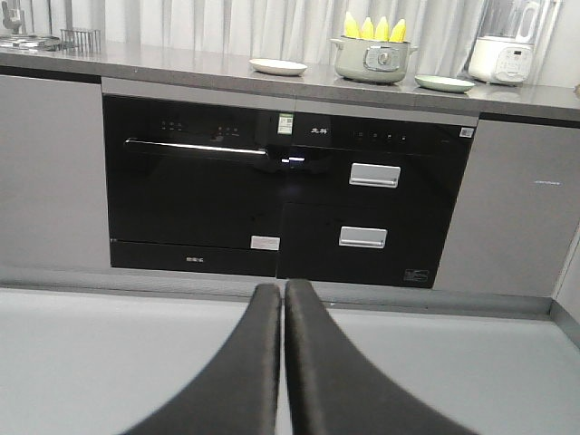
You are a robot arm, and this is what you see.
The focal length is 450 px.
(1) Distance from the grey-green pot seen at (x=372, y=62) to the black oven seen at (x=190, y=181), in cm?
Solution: Straight line: 69.8 centimeters.
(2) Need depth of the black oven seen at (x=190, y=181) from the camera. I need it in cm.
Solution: Close to 147.5 centimeters.
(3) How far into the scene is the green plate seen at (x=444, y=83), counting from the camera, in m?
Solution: Roughly 1.441 meters from the viewpoint.
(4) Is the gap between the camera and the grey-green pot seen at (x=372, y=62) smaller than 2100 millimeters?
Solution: Yes
